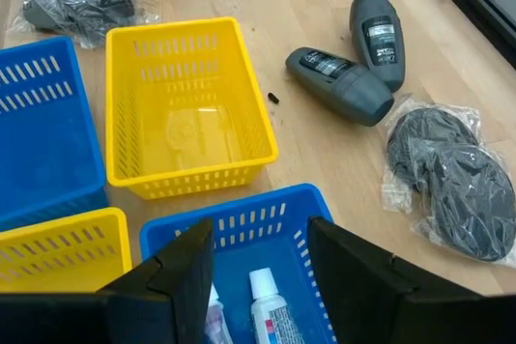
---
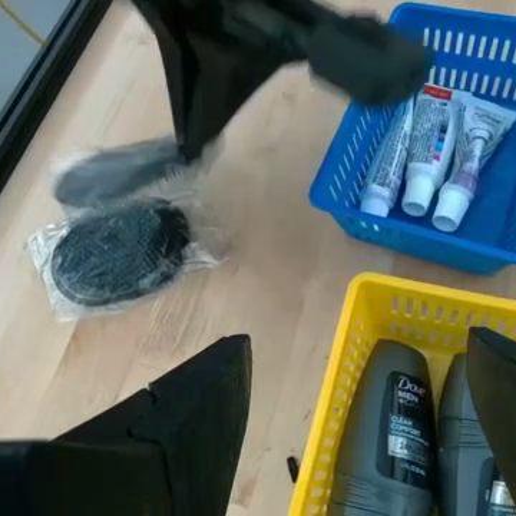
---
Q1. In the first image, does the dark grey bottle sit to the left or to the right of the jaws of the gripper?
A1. Right.

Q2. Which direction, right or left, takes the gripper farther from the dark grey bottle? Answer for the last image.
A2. Left.

